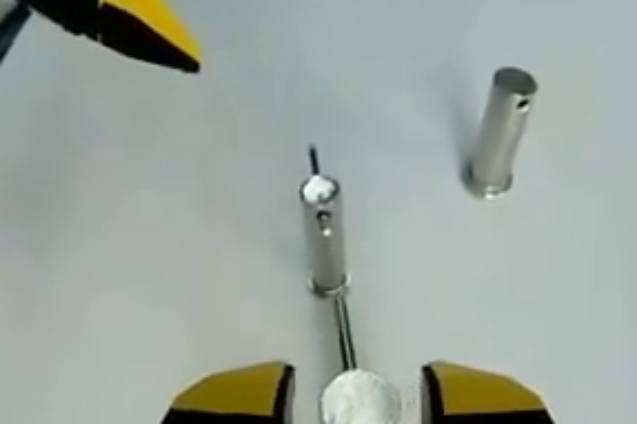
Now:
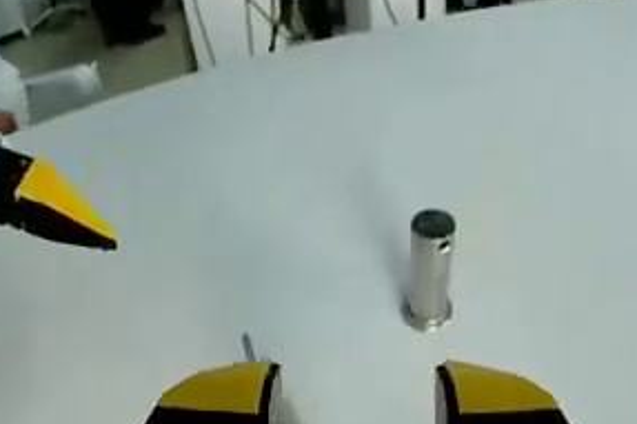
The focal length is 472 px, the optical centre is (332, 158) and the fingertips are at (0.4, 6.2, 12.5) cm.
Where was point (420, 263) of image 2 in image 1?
[493, 122]
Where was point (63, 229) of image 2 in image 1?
[144, 44]
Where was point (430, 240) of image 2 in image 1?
[509, 97]
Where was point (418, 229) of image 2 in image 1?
[499, 83]
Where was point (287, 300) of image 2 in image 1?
[354, 145]
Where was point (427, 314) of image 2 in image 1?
[487, 179]
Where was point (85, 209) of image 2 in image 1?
[171, 25]
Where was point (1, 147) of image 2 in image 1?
out of view
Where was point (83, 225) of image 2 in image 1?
[167, 40]
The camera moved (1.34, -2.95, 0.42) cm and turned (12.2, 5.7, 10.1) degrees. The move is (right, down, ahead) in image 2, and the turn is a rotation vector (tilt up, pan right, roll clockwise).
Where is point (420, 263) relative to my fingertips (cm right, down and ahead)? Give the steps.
Same point in image 1: (493, 122)
Lens distortion: too large to triangulate
Estimated depth ≈ 20.3 cm
Right of the camera = (x − centre x) × depth / focal length = (420 − 332) × 20.3 / 472 = 3.8 cm
Down from the camera = (y − centre y) × depth / focal length = (263 − 158) × 20.3 / 472 = 4.5 cm
Offset = (right, down, depth) − fingertips = (3.8, 4.5, 20.3) − (0.4, 6.2, 12.5) = (3.4, -1.7, 7.8) cm
Between the fingers? no
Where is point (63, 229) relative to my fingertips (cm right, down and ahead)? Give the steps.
Same point in image 1: (144, 44)
Lens distortion: too large to triangulate
Estimated depth ≈ 16.3 cm
Right of the camera ≈ -10.6 cm
Down from the camera ≈ 2.8 cm
Offset = (right, down, depth) − fingertips = (-10.6, 2.8, 16.3) − (0.4, 6.2, 12.5) = (-11.0, -3.4, 3.8) cm
Between the fingers? no
